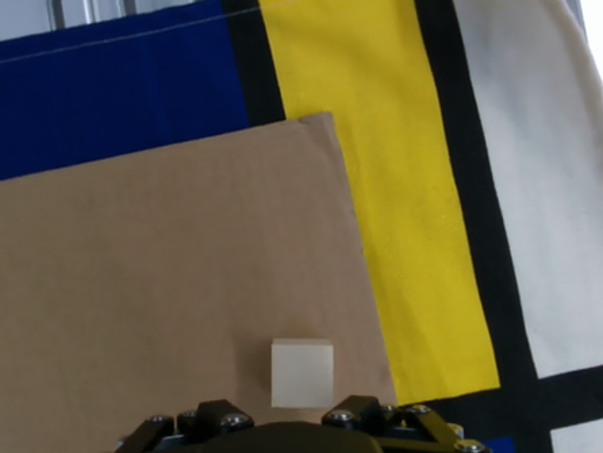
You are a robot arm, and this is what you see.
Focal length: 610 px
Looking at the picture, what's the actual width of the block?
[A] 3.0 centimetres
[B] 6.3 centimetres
[A] 3.0 centimetres
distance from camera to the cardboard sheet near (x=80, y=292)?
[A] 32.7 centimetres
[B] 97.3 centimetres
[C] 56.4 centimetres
[A] 32.7 centimetres
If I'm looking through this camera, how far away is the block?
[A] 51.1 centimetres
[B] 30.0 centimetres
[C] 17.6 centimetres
[B] 30.0 centimetres
